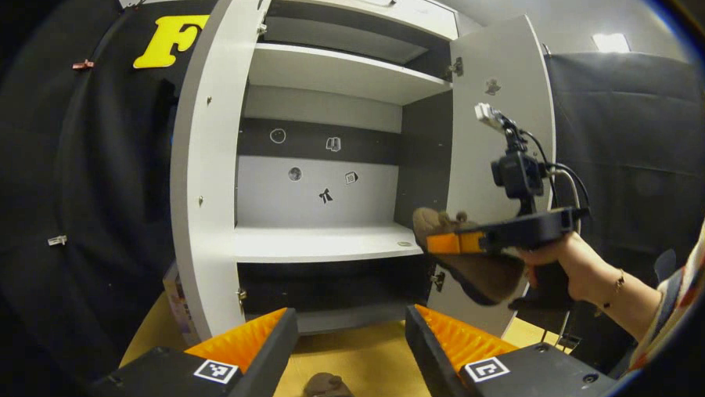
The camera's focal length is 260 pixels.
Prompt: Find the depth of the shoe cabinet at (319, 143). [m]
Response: 0.732 m

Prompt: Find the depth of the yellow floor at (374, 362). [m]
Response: 0.514 m

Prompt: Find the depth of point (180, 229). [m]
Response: 0.170 m

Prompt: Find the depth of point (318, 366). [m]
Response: 0.485 m

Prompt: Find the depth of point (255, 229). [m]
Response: 0.618 m

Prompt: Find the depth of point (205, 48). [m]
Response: 0.145 m

